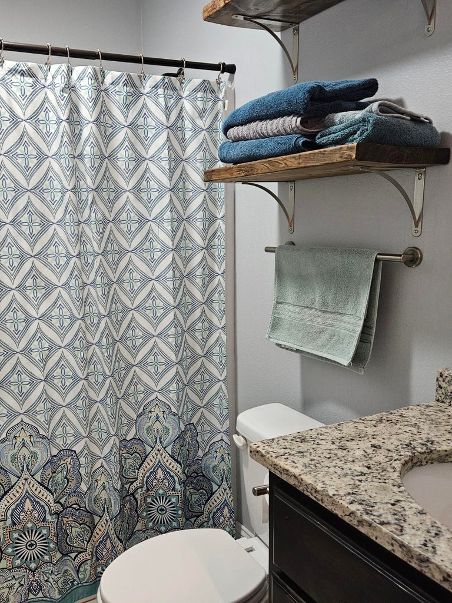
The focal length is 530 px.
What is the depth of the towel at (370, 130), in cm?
117.8
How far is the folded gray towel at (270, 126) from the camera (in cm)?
142.3
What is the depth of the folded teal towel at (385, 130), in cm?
117.8
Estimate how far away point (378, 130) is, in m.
1.149
